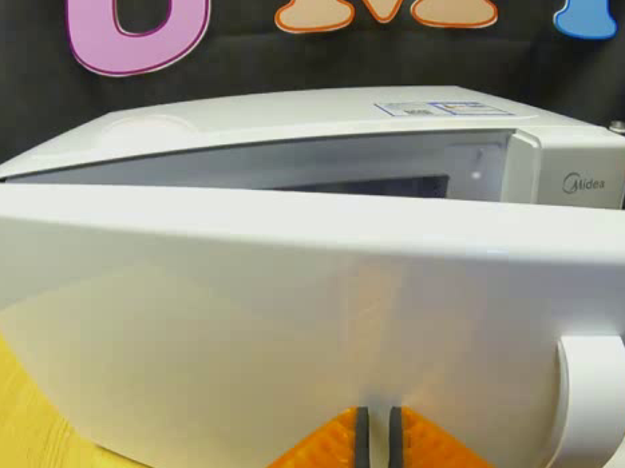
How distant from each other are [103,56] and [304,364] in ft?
2.384

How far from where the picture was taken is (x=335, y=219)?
124 mm

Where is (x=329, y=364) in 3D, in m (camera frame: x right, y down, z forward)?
(0.005, 0.052, 0.144)

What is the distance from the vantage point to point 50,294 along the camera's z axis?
0.545ft

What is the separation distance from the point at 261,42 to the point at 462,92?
376mm

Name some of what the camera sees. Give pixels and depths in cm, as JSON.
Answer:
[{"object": "white door", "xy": [327, 332], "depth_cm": 13.6}, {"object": "microwave oven", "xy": [353, 143], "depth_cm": 22.4}]

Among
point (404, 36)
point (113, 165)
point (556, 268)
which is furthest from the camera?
point (404, 36)

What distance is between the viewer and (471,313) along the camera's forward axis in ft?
0.396

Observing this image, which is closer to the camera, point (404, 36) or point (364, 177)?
point (364, 177)

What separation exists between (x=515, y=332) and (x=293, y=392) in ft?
0.289

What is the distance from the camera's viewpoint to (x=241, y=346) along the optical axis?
0.491 feet

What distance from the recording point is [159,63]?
24.97 inches

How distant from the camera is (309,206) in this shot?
132 millimetres

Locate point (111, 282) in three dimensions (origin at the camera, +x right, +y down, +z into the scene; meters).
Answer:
(-0.077, 0.021, 0.150)

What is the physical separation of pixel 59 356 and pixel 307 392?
14.1 cm

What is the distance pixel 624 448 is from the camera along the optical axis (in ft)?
0.760

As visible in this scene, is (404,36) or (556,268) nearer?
(556,268)

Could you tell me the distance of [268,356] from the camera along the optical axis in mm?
149
